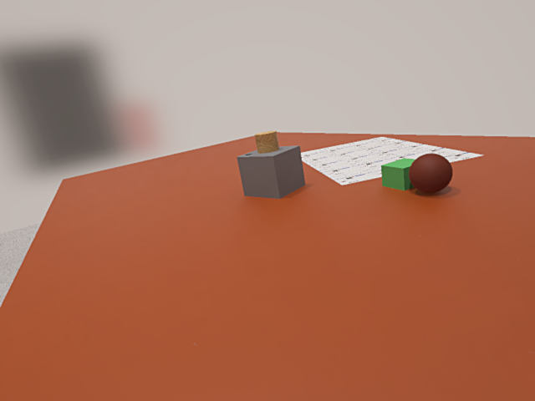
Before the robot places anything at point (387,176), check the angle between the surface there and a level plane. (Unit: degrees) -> 90°
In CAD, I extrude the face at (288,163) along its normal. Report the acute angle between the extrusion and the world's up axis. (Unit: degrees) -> 90°
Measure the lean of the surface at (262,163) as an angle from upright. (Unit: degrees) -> 0°
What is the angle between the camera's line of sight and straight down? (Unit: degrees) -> 73°
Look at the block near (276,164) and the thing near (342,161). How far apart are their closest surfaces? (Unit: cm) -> 4 centimeters
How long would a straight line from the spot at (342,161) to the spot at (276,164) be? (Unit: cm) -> 20 centimeters
